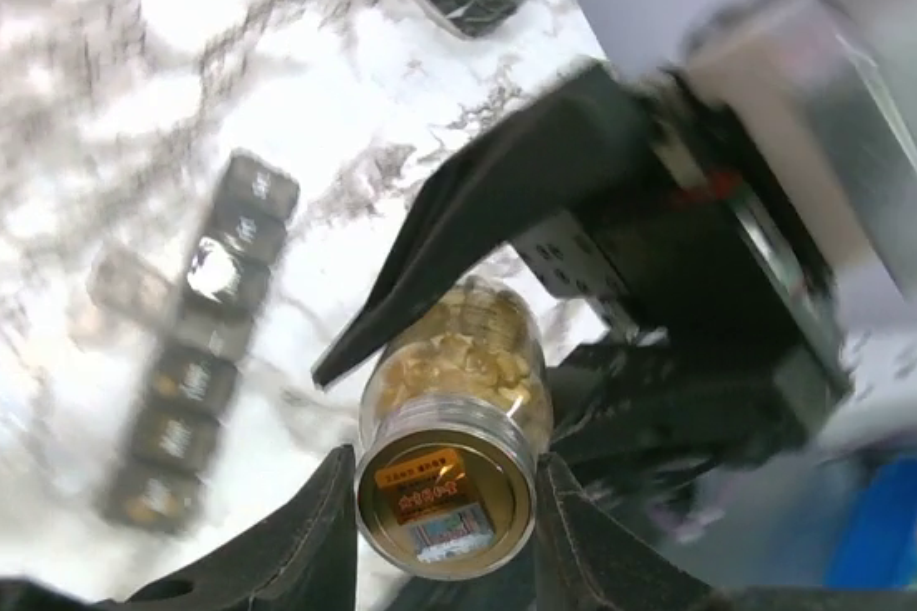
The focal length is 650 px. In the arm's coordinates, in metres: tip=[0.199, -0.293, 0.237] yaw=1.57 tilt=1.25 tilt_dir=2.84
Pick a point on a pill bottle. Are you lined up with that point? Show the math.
Pill bottle: pixel (456, 420)
Where the gripper would land if lowered vertically: (175, 509)
Error right in the image ≈ -0.011 m, after correcting for the viewing angle (in raw pixels, the point is right of the landing spot)
Error up in the image ≈ 0.006 m
Image right, in the arm's axes = (cos(yaw), sin(yaw)) = (cos(1.57), sin(1.57)) = (0.001, 1.000)
Image up, in the arm's axes = (-sin(yaw), cos(yaw)) = (-1.000, 0.001)
Move = error right × image right + error up × image up = -0.011 × (0.001, 1.000) + 0.006 × (-1.000, 0.001) = (-0.006, -0.011) m
Target = tip + move = (0.199, -0.293) + (-0.006, -0.011) = (0.193, -0.304) m
Length of the move = √((-0.006)² + (-0.011)²) = 0.013 m
Lined up (within 0.02 m)? 0.013 < 0.02, so yes
